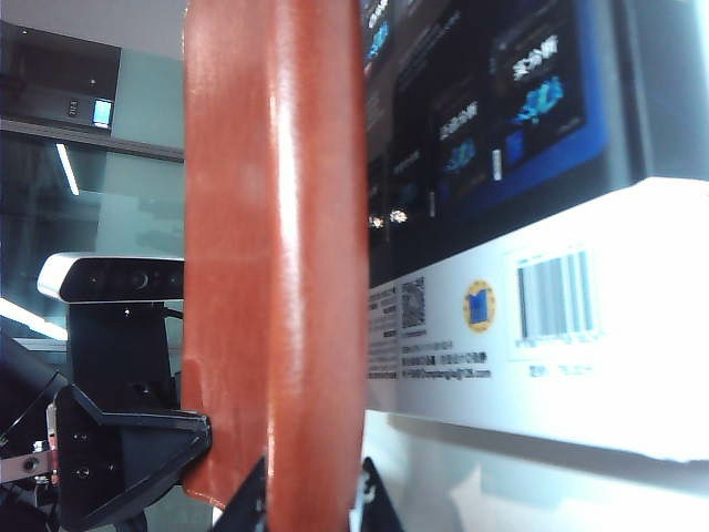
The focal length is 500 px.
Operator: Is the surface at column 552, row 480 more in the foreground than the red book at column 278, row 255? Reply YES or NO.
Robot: NO
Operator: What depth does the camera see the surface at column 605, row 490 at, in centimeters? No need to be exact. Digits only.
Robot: 13
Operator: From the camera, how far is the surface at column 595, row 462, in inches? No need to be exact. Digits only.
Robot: 5
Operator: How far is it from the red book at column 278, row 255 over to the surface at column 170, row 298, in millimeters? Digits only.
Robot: 208
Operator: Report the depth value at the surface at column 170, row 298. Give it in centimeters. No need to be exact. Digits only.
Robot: 27
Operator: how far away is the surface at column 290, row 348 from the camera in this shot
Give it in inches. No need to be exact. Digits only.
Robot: 3
